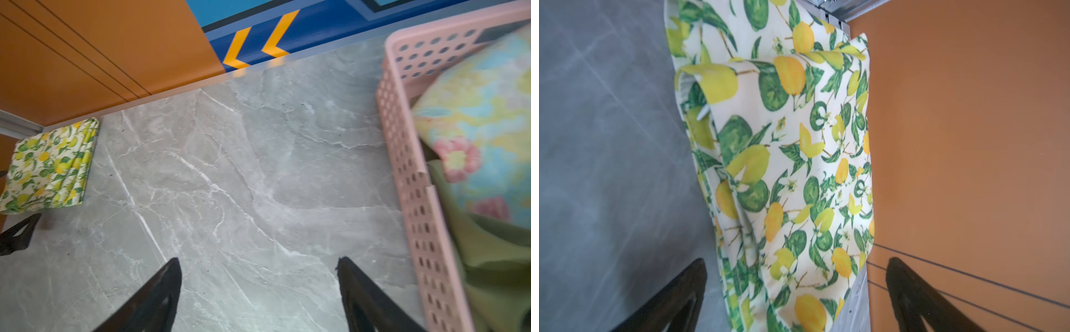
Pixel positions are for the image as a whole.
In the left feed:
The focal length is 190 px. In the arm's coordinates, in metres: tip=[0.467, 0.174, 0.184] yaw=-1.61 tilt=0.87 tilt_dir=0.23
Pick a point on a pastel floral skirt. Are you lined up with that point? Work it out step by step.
Pastel floral skirt: pixel (473, 115)
Where the gripper would land if lowered straight down: (295, 247)
Offset right in the image ~ 0.190 m
Offset up in the image ~ 0.117 m
Image right, in the arm's axes = (cos(yaw), sin(yaw)) = (cos(-1.61), sin(-1.61)) = (-0.039, -0.999)
Image up, in the arm's axes = (-sin(yaw), cos(yaw)) = (0.999, -0.039)
Move = offset right * image right + offset up * image up = 0.190 * (-0.039, -0.999) + 0.117 * (0.999, -0.039) = (0.109, -0.194) m
Target = tip + move = (0.467, 0.174) + (0.109, -0.194) = (0.576, -0.020) m
Distance to move = sqrt(0.109**2 + (-0.194)**2) = 0.223 m
Lined up (within 0.02 m)? 0.223 >= 0.02, so no
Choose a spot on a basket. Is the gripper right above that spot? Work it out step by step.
Basket: pixel (402, 160)
Where the gripper would land if lowered straight down: (295, 247)
Offset right in the image ~ 0.126 m
Offset up in the image ~ 0.083 m
Image right, in the arm's axes = (cos(yaw), sin(yaw)) = (cos(-1.61), sin(-1.61)) = (-0.039, -0.999)
Image up, in the arm's axes = (-sin(yaw), cos(yaw)) = (0.999, -0.039)
Move = offset right * image right + offset up * image up = 0.126 * (-0.039, -0.999) + 0.083 * (0.999, -0.039) = (0.078, -0.129) m
Target = tip + move = (0.467, 0.174) + (0.078, -0.129) = (0.545, 0.045) m
Distance to move = sqrt(0.078**2 + (-0.129)**2) = 0.151 m
Lined up (within 0.02 m)? 0.151 >= 0.02, so no
